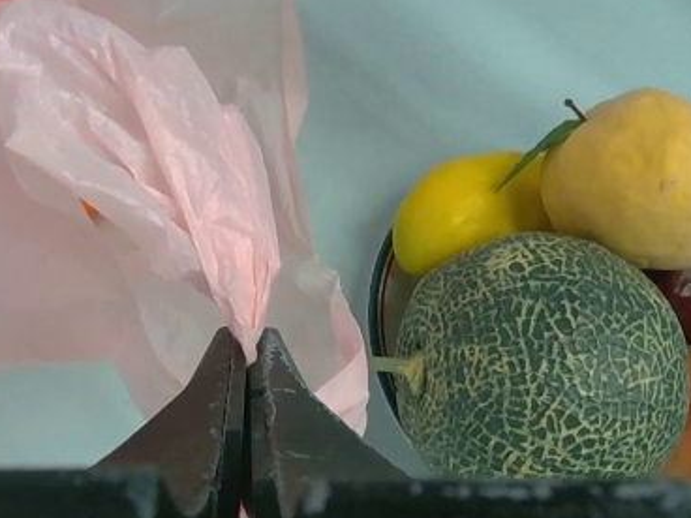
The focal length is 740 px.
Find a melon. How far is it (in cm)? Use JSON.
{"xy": [539, 361], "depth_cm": 27.7}
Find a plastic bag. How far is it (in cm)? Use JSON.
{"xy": [109, 169], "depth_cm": 14.7}
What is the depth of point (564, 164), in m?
0.324
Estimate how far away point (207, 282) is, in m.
0.134
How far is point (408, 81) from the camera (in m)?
0.453
